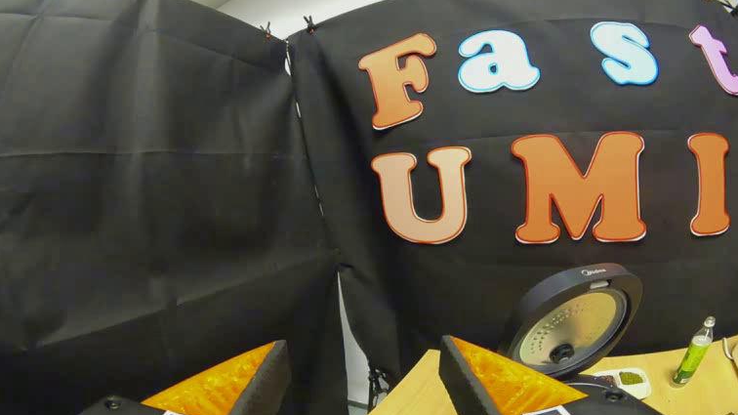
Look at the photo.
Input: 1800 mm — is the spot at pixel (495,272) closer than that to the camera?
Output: yep
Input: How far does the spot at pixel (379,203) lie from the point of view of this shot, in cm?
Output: 108.0 cm
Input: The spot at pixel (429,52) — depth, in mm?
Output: 855 mm
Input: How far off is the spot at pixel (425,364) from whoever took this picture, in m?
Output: 0.819 m
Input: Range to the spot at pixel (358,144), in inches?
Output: 42.0 in
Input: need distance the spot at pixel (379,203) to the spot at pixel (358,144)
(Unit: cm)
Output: 24.8 cm
